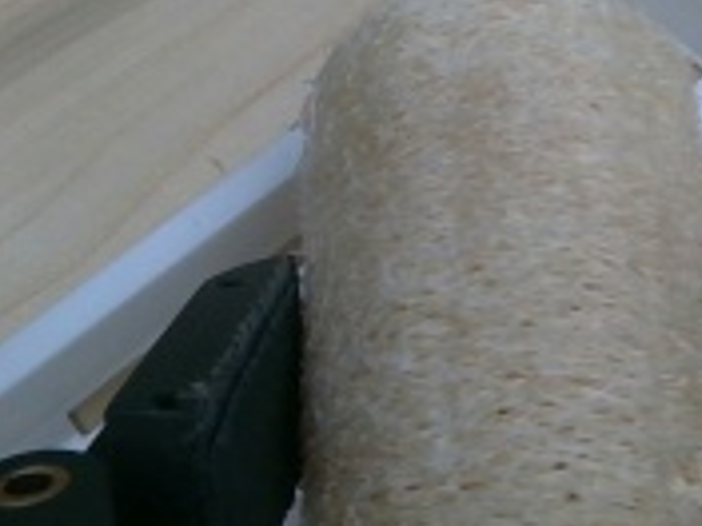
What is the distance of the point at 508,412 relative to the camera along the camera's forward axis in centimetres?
6.3

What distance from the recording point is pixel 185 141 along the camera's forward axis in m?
0.151

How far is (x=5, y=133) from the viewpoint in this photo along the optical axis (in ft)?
0.512

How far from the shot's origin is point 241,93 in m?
0.153

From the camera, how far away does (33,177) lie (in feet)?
0.497

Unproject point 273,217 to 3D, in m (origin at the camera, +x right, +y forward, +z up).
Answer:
(-0.011, 0.129, 0.007)

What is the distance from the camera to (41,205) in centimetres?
14.9

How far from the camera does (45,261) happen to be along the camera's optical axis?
0.475 feet

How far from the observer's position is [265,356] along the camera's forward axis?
0.256ft

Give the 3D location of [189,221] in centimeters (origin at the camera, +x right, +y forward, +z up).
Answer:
(-2.2, 12.5, 0.6)

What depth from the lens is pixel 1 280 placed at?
14.4 cm

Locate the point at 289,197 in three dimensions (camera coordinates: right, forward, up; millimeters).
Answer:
(-8, 128, 10)
